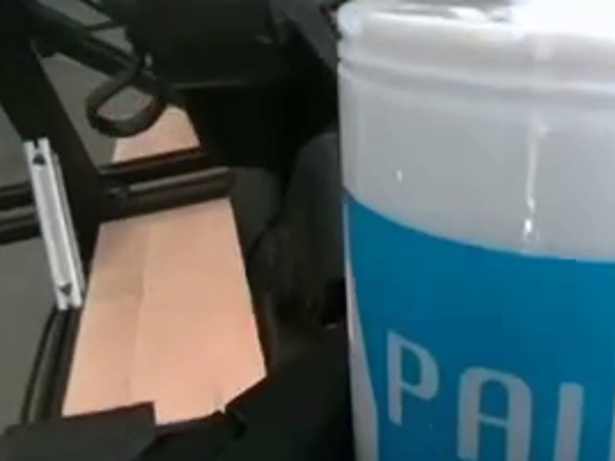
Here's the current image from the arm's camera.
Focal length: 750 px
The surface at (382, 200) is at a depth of 66 mm.
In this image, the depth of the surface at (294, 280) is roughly 222 mm.
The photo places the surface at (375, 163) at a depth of 65 mm.
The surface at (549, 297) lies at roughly 57 mm from the camera.
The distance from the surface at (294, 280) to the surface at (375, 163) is 159 mm.
